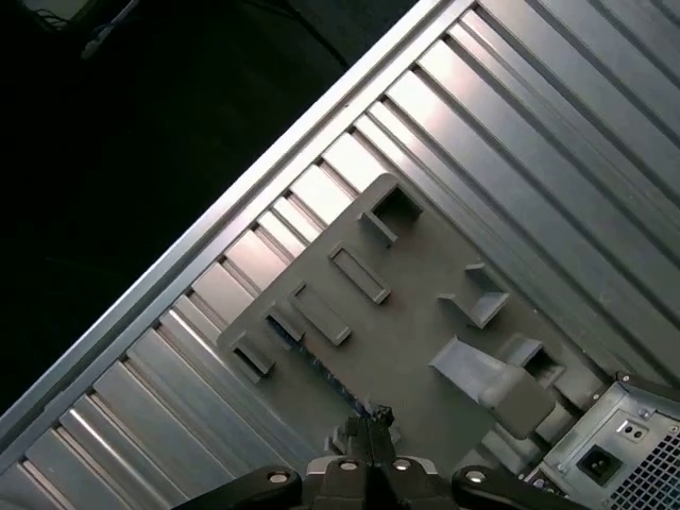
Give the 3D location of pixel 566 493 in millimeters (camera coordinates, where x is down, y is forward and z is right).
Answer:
(170, 304, 167)

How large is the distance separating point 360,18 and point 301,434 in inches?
47.56

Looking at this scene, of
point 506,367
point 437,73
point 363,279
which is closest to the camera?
point 506,367

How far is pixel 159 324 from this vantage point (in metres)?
0.362

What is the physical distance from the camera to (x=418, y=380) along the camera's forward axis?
1.161 ft

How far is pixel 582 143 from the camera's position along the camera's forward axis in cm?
37.0

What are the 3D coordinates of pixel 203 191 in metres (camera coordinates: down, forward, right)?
(-0.192, 1.173, -0.376)

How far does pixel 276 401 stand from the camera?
0.352m

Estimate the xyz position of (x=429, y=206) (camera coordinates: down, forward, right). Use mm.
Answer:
(-47, 368, 80)

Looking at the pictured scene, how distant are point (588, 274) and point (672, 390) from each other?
0.106 metres

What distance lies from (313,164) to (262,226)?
7.1 centimetres

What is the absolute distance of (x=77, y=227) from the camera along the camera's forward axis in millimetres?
1169

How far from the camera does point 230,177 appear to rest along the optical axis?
1.175 meters

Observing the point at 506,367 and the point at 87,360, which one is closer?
the point at 506,367

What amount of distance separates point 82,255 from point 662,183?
128.0cm

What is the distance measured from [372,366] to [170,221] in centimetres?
97.4

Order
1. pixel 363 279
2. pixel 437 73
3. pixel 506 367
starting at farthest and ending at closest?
pixel 437 73, pixel 363 279, pixel 506 367

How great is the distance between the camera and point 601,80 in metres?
0.372

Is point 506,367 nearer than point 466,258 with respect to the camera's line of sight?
Yes

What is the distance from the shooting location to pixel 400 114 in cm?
37.1

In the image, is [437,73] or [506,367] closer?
[506,367]

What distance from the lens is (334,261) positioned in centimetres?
34.7

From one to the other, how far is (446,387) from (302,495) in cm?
26.9
